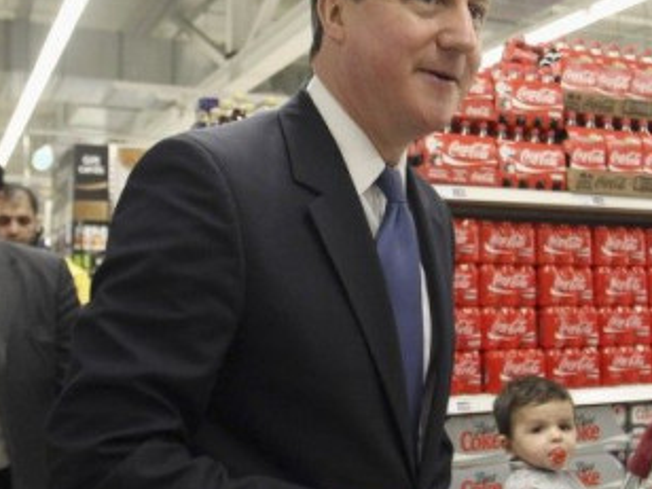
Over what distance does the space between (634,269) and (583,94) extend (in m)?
0.72

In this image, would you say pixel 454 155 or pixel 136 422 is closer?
pixel 136 422

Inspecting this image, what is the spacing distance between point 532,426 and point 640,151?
4.10ft

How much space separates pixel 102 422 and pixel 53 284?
6.96ft

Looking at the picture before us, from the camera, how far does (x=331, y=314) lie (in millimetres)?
1084

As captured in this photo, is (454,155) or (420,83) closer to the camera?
(420,83)

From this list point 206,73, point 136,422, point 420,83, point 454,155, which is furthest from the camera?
point 206,73

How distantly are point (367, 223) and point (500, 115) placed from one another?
233 cm

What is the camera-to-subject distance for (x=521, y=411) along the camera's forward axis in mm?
2934

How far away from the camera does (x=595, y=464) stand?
11.1 feet

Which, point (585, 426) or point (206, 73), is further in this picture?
point (206, 73)

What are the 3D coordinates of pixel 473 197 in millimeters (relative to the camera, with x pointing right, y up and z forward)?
(513, 160, 3215)

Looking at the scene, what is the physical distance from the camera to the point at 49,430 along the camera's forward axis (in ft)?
3.42

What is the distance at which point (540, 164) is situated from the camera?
3379 mm

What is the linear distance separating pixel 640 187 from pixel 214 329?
282cm

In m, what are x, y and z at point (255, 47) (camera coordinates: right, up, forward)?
(-0.66, 1.87, 9.07)

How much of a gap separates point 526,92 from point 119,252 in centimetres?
260

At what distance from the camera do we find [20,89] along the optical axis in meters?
11.5

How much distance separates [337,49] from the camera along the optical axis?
4.12ft

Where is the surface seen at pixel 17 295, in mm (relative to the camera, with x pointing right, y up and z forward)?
(-925, -156, 2923)

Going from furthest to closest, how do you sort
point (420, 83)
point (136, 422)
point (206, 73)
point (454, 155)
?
point (206, 73)
point (454, 155)
point (420, 83)
point (136, 422)

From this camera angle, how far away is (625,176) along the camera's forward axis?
3483mm

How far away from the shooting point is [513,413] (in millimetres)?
2949
